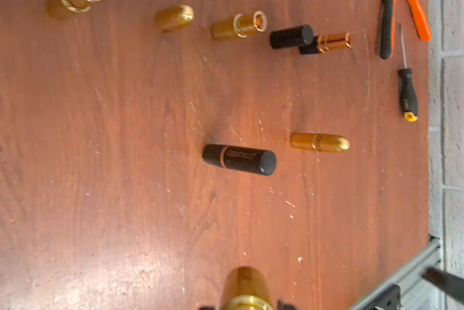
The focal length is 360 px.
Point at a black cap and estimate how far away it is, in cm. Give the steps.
Location: (290, 37)
Endpoints: (270, 41), (313, 33)
Span in the image = √((313 - 270)² + (41 - 33)²) = 44 px
Real span ≈ 5.0 cm
Depth = focal length · real span / span in the image = 360 · 5.0 / 44 = 40.9 cm
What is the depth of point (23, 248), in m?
0.25
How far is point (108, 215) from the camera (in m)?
0.29
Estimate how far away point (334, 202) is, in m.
0.51
